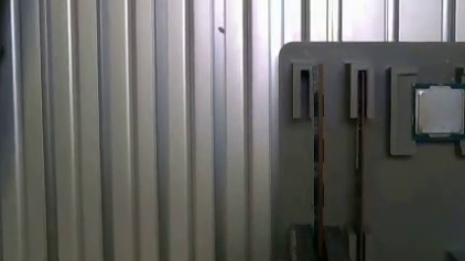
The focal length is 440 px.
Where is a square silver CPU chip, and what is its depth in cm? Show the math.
Location: (440, 104)
Endpoints: (440, 85), (440, 140)
Size in the image = 140 - 85 = 55 px
True size ≈ 3.6 cm
Depth = focal length * true size / size in the image = 440 * 3.6 / 55 = 28.8 cm
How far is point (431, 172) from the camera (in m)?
0.294
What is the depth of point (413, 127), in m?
0.282
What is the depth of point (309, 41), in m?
0.297
